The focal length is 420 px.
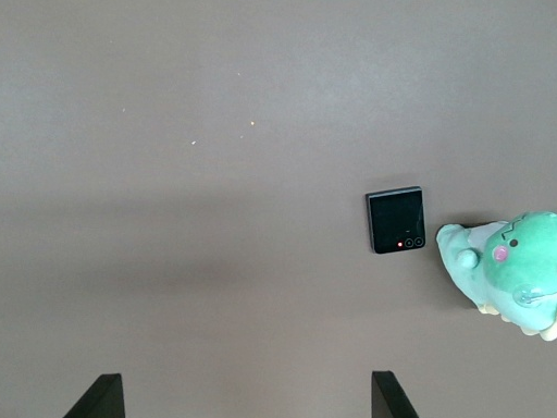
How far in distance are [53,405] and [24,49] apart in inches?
20.17

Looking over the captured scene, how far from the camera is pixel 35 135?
0.554 m

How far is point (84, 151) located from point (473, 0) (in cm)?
53.2

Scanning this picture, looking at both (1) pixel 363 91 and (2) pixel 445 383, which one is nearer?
(1) pixel 363 91

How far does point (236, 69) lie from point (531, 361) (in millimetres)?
596

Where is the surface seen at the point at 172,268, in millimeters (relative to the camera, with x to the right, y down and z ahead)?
(-149, 84, 587)

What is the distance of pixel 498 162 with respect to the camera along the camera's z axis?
563 mm

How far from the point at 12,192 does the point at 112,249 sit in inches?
6.06

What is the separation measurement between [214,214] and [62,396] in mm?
373

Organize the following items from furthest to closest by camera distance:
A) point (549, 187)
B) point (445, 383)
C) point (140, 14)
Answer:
point (445, 383)
point (549, 187)
point (140, 14)

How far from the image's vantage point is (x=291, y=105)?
55.0 cm

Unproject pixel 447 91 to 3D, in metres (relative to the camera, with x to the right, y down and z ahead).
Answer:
(0.218, -0.150, 0.548)

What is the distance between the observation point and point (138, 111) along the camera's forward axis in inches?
21.65

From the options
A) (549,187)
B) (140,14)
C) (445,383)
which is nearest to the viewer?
(140,14)

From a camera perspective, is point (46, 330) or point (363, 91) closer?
point (363, 91)

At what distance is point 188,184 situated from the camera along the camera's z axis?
56.7 cm

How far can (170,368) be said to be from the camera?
61.5cm

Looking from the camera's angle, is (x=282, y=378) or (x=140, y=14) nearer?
(x=140, y=14)

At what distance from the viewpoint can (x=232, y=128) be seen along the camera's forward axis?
55.5 centimetres

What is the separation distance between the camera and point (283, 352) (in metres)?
0.611

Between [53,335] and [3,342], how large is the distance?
0.077m

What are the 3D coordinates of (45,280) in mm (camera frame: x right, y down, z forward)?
(-333, 102, 590)

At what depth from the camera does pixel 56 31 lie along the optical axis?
53.2 centimetres
